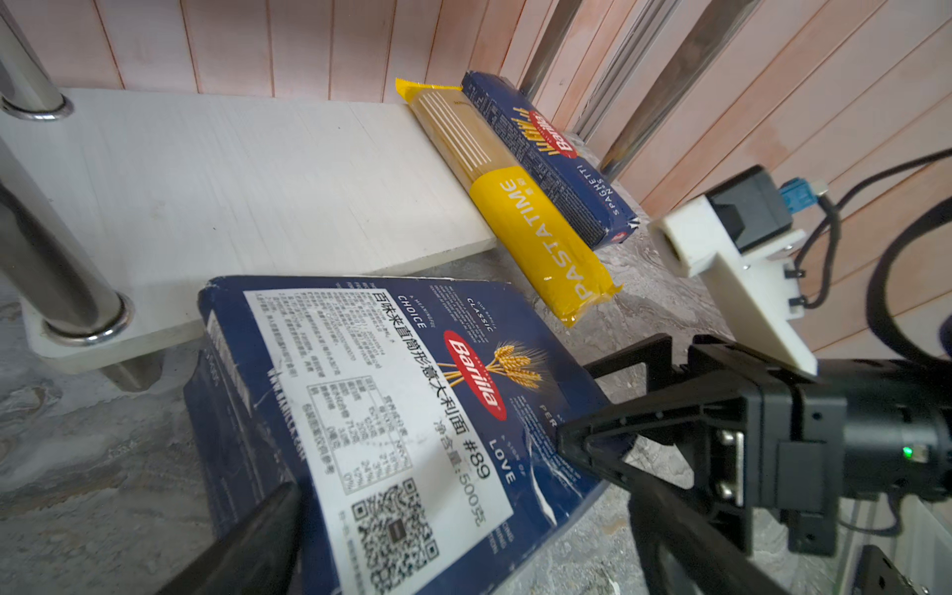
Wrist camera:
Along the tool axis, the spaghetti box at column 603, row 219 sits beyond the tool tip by 282 millimeters.
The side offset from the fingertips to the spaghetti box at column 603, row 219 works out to 145 millimeters to the right.
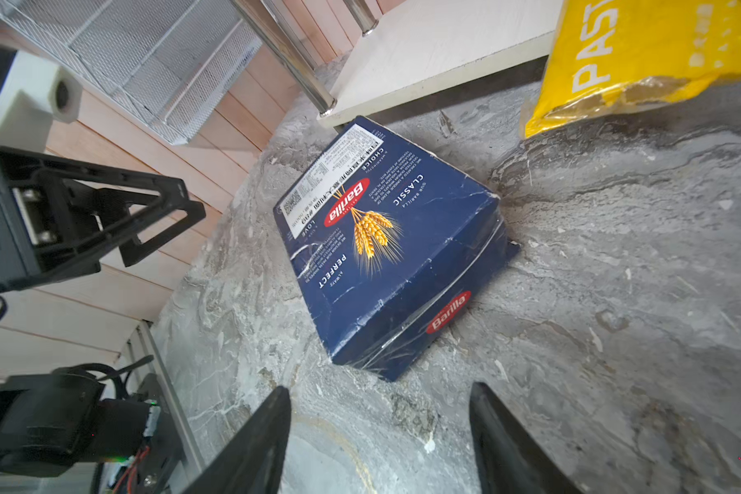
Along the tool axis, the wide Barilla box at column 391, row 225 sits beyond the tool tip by 114 millimeters.
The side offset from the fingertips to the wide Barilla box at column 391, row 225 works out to 13 millimeters to the right.
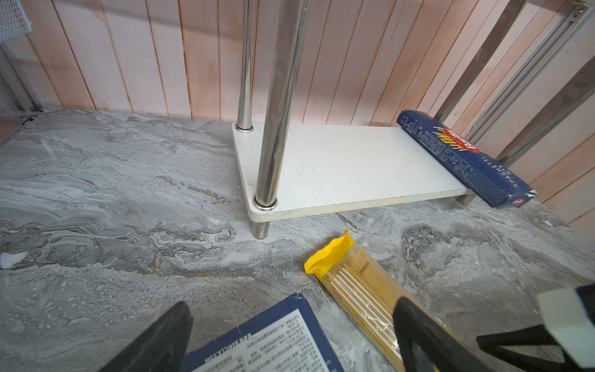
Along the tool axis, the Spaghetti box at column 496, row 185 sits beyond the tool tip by 242 millimeters.
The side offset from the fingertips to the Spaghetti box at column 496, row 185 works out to 338 millimeters to the right.
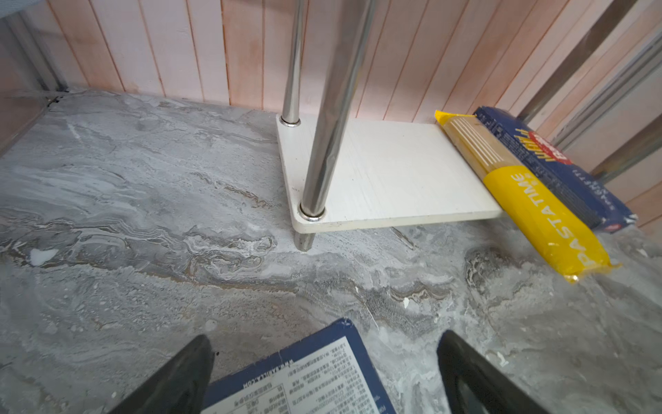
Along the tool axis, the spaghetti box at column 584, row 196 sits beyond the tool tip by 233 millimeters.
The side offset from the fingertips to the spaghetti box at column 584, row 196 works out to 366 millimeters to the right.
